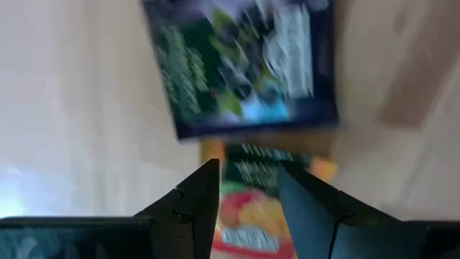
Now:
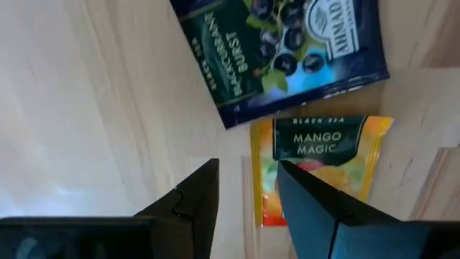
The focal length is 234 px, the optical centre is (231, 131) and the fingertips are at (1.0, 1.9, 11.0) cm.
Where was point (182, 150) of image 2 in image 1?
[136, 155]
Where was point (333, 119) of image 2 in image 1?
[281, 154]
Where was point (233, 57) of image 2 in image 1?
[196, 75]
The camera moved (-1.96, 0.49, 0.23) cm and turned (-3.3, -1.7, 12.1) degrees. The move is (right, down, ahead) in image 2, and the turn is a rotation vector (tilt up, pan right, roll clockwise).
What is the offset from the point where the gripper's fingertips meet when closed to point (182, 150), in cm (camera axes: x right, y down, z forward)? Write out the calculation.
Same point in image 1: (136, 155)
Lens distortion: small
Corrected for the turn = (136, 155) rotated by (3.3, 1.7, -12.1) degrees = (150, 160)
Parallax in x = 150 - 182 = -32 px
Pixels from centre = 150 - 231 = -81 px
Depth = (focal length × move right - pixels from centre × move ahead) / parallax = (234 × (-1.96) - (-81) × 0.23) / (-32) = (-458.64 - (-18.63)) / (-32) = -440.01 / (-32) = 13.8 cm
Right of the camera = (x - centre x) × depth / focal length = (182 - 231) × 13.8 / 234 = -2.9 cm
Down from the camera = (y - centre y) × depth / focal length = (150 - 131) × 13.8 / 234 = 1.1 cm
From the fingertips = (right, down, depth) - fingertips = (-2.9, 1.1, 13.8) - (1.0, 1.9, 11.0) = (-3.9, -0.8, 2.8) cm
Between the fingers? no
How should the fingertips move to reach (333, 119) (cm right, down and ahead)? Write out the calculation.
Same point in image 1: (281, 154)
Lens distortion: small
Corrected for the turn = (281, 154) rotated by (3.3, 1.7, -12.1) degrees = (290, 129)
Parallax in x = 290 - 333 = -43 px
Pixels from centre = 290 - 231 = 59 px
Depth = (focal length × move right - pixels from centre × move ahead) / parallax = (234 × (-1.96) - 59 × 0.23) / (-43) = (-458.64 - 13.57) / (-43) = -472.21 / (-43) = 11.0 cm
Right of the camera = (x - centre x) × depth / focal length = (333 - 231) × 11.0 / 234 = 4.8 cm
Down from the camera = (y - centre y) × depth / focal length = (119 - 131) × 11.0 / 234 = -0.6 cm
From the fingertips = (right, down, depth) - fingertips = (4.8, -0.6, 11.0) - (1.0, 1.9, 11.0) = (3.8, -2.5, 0.0) cm
Between the fingers? no
